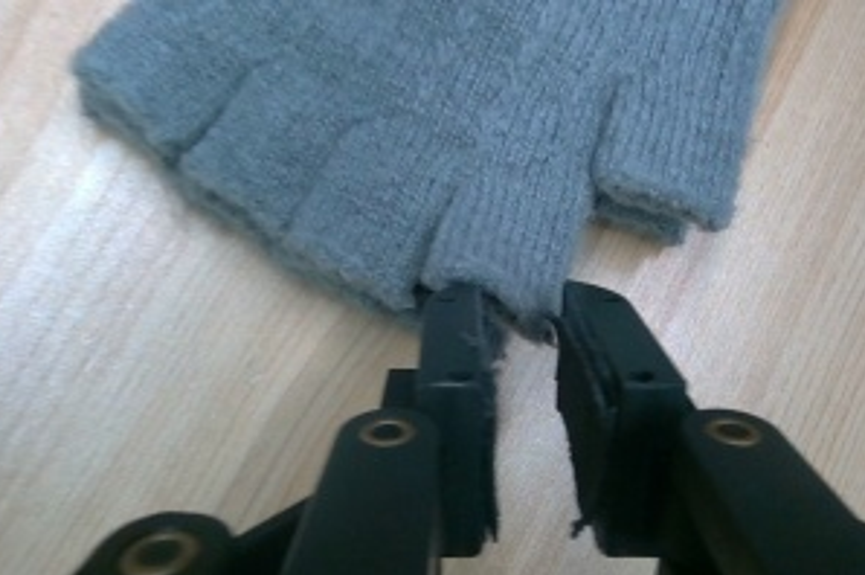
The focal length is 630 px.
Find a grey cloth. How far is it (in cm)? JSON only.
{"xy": [413, 135], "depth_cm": 12.2}
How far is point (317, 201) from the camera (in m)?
0.118
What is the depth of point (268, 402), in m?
0.120
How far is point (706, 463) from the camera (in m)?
0.069
